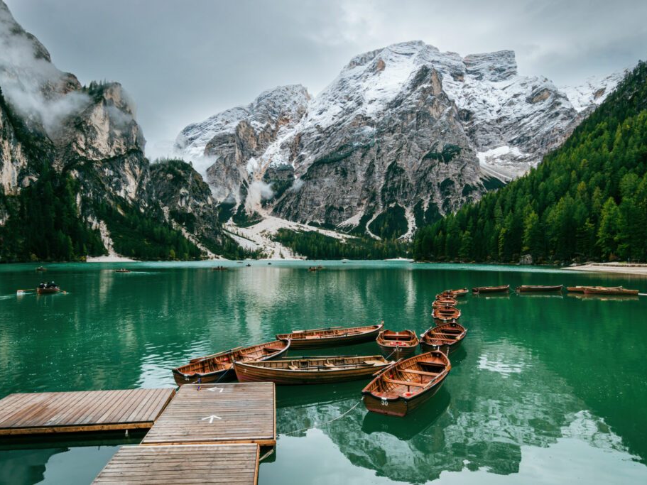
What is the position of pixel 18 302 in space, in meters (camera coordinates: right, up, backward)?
(-50.94, -10.09, -63.68)

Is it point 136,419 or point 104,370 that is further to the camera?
point 104,370

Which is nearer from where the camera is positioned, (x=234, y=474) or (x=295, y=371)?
(x=234, y=474)

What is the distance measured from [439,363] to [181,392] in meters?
16.3

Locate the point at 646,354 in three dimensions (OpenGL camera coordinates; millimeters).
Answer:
(27162, -9493, -31489)

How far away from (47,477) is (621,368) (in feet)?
116

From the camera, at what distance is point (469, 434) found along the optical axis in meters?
18.7

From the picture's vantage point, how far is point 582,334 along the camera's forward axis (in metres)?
39.7

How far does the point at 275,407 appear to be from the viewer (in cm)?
2118

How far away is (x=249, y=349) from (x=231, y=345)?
786cm

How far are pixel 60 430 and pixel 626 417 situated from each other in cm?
2820

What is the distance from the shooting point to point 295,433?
62.2 feet

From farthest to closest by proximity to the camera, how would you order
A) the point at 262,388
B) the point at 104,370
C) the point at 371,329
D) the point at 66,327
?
the point at 66,327 > the point at 371,329 > the point at 104,370 > the point at 262,388

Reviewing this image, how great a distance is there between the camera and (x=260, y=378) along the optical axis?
2420cm

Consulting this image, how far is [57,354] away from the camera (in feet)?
109

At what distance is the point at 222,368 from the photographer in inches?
1008

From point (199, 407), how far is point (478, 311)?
155ft

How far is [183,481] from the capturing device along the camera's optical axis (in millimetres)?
12166

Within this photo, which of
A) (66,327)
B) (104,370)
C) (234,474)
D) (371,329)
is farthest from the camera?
(66,327)

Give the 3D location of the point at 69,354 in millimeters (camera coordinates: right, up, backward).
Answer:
(-22138, -9843, -33187)

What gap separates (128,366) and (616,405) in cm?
3311

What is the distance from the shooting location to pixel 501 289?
76100 mm

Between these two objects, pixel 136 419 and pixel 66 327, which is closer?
pixel 136 419
